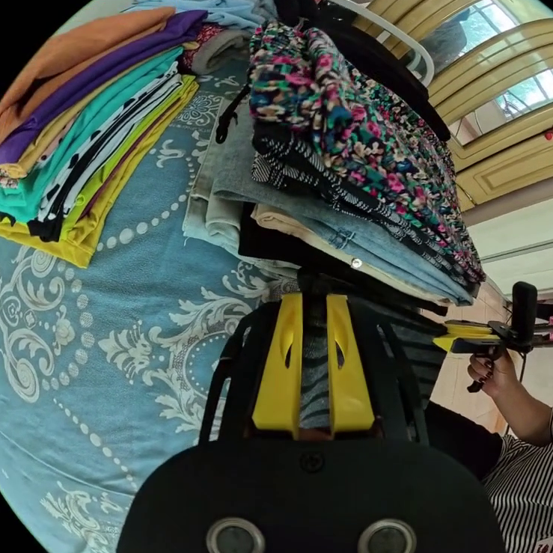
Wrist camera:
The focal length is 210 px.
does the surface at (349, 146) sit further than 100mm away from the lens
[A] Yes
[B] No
[A]
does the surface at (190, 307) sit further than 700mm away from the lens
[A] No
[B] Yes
[A]
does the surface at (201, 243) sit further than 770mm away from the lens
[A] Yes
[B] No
[B]
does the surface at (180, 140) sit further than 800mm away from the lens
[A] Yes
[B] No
[B]
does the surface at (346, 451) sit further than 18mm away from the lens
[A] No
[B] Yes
[B]
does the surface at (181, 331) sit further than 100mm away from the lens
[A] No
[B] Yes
[B]
